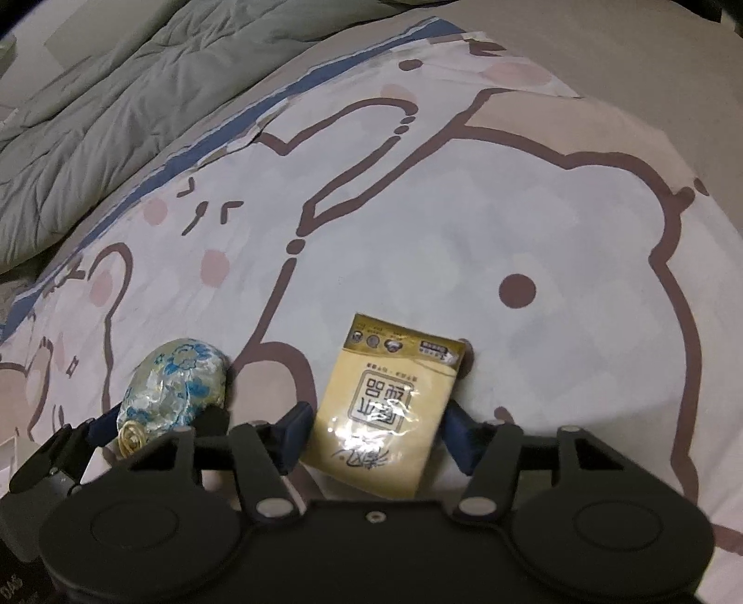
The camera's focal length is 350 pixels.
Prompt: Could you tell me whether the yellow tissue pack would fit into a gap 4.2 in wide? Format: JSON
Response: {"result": true}

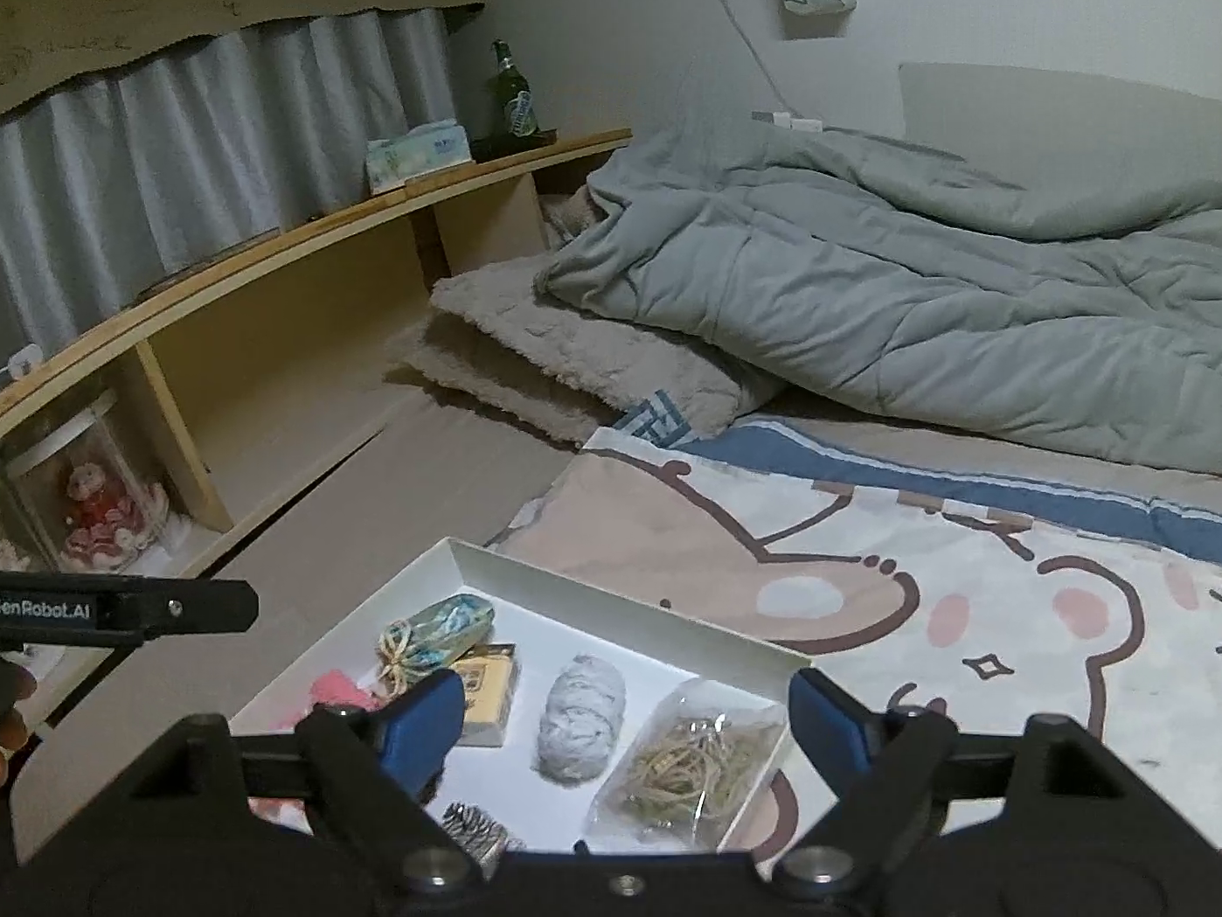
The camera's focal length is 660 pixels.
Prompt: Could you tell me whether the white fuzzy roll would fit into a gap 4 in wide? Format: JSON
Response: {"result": true}

